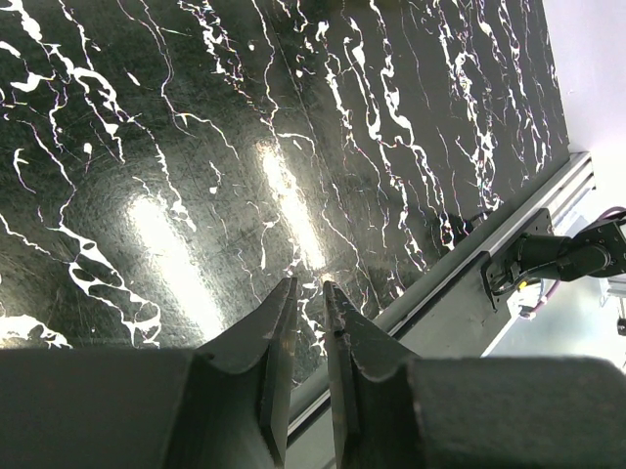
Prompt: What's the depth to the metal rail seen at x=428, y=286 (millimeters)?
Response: 464 millimeters.

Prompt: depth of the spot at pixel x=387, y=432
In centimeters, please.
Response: 3.9 centimeters.

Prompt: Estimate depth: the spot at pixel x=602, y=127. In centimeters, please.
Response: 68.5 centimeters.

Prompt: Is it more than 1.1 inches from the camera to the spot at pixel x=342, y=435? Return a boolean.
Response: True

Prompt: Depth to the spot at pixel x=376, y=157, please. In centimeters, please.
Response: 40.3 centimeters.

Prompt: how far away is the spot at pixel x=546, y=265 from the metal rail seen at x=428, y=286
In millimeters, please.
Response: 190 millimeters.

